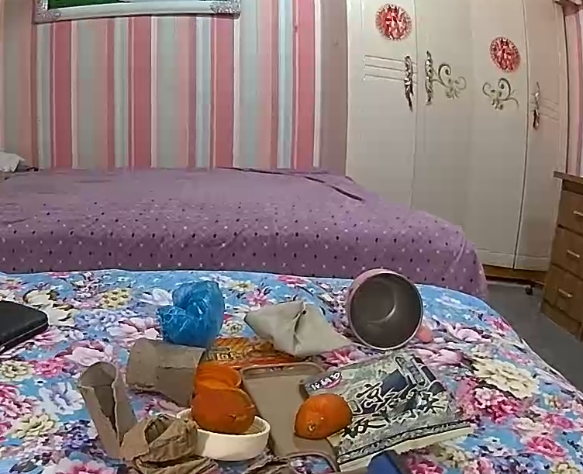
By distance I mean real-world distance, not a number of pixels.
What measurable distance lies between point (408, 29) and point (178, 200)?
1.86 metres

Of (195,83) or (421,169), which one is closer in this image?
(421,169)

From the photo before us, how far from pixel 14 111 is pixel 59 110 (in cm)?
32.1

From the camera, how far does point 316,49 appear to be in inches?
119.40

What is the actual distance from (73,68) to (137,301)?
282.3cm

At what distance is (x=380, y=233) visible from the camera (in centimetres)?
122.0

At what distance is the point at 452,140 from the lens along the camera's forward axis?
2.66m

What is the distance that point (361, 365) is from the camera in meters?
0.38

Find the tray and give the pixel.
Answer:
[291,402]

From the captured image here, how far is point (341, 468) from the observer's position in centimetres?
27.7

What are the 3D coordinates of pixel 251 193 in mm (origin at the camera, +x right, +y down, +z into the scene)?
(-130, -146, 1609)

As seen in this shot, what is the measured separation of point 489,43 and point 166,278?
275.9cm

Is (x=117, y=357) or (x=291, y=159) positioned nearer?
(x=117, y=357)

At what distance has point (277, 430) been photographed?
315 millimetres

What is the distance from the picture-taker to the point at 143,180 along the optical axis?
1990 mm

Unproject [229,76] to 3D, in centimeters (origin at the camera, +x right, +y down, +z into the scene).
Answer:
(-34.7, -104.1, 297.4)

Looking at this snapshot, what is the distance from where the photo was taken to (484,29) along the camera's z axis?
2573mm

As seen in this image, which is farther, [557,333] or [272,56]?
[272,56]
